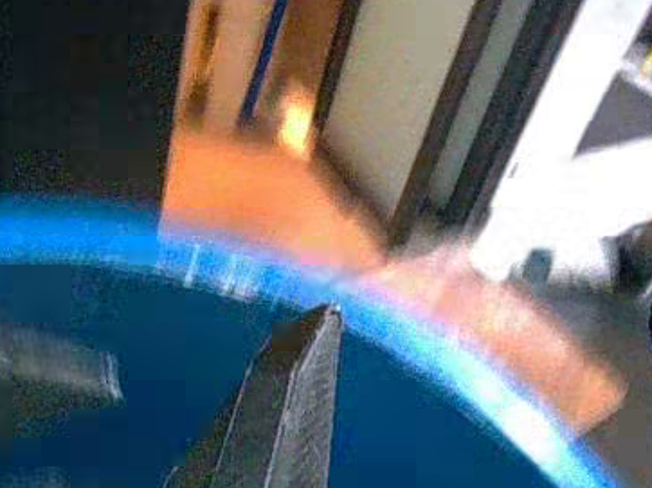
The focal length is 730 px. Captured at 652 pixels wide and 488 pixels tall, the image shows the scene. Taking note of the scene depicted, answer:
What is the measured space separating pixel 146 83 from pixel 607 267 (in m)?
0.940

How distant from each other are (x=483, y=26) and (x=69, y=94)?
2.198 feet

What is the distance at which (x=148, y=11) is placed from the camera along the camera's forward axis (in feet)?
1.186

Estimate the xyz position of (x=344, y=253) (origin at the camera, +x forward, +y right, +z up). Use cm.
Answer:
(110.5, 3.1, -1.3)

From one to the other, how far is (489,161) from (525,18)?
221mm

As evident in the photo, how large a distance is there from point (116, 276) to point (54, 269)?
0.053 feet

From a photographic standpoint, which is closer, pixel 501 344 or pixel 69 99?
pixel 69 99

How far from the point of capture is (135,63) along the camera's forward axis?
37.6 cm

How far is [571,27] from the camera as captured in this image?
38.73 inches

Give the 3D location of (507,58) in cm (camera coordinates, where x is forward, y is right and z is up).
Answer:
(100.8, 25.9, 26.5)

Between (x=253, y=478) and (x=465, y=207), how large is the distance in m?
1.096

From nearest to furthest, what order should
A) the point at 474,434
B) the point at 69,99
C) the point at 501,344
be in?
the point at 474,434 → the point at 69,99 → the point at 501,344

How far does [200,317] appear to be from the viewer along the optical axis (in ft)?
0.732

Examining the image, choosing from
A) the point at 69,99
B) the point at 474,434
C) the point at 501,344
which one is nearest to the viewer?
the point at 474,434

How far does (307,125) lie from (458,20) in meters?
0.496

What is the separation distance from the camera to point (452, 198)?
1148mm

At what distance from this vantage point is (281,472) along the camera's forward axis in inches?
3.07

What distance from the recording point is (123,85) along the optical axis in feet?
1.248

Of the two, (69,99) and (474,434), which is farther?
(69,99)

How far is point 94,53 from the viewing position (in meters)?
0.361

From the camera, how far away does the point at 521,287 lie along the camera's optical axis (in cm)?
113.6

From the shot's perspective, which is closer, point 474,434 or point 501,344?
point 474,434

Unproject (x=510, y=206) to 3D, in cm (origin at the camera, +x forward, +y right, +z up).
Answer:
(120.3, 31.4, 6.4)
